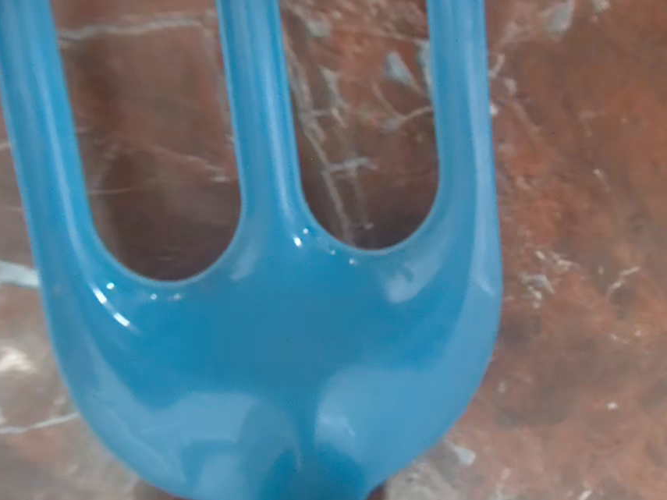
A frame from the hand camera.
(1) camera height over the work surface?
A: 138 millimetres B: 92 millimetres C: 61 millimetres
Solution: B
